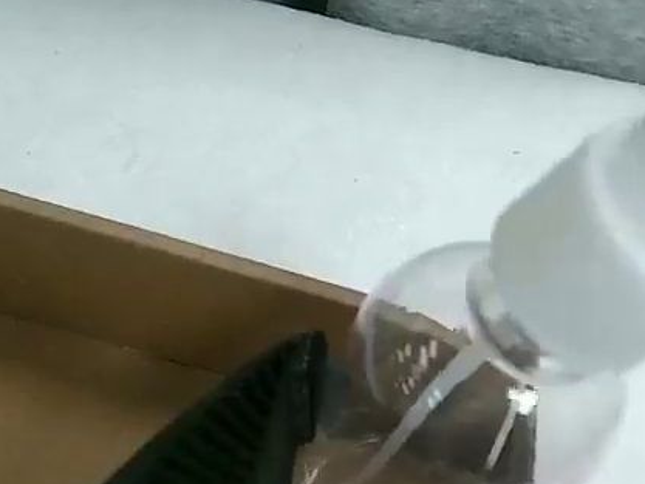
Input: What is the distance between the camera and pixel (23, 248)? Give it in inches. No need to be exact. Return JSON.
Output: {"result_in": 7}
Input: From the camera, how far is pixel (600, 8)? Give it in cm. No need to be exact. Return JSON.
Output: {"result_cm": 28}
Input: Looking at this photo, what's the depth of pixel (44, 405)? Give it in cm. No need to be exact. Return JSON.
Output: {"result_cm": 20}
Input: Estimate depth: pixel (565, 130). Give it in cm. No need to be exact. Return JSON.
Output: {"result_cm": 29}
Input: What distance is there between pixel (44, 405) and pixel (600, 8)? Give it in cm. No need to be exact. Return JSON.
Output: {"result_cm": 25}
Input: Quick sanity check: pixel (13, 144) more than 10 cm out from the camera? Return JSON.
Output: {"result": true}
